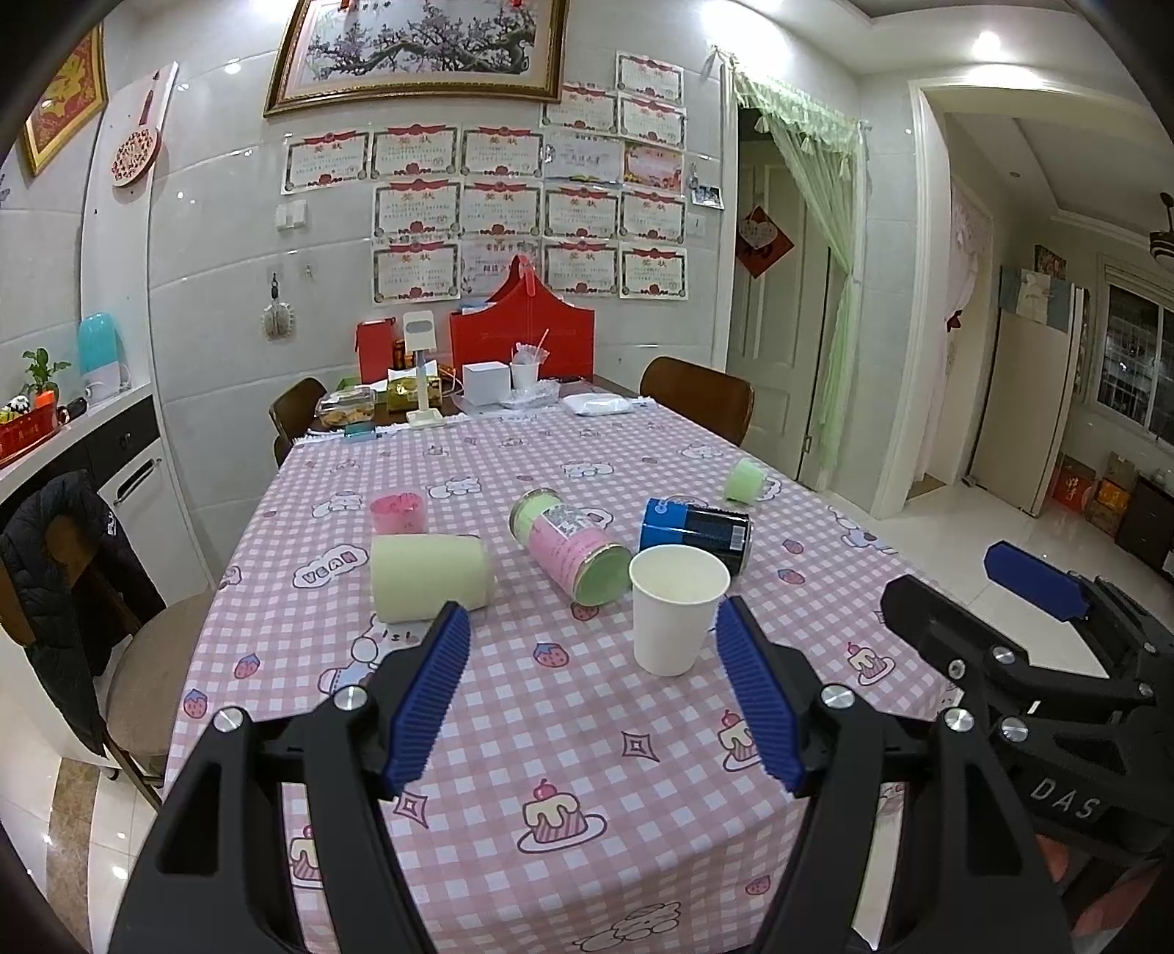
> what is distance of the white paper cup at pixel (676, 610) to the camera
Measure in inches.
11.7
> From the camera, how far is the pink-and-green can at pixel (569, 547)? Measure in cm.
39.8
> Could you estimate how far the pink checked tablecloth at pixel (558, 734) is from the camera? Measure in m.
0.285
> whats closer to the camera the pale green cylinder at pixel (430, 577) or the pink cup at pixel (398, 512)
pale green cylinder
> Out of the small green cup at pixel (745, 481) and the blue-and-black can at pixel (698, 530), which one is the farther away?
small green cup
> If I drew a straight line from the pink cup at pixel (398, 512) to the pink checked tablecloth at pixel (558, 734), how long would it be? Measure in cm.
26.8
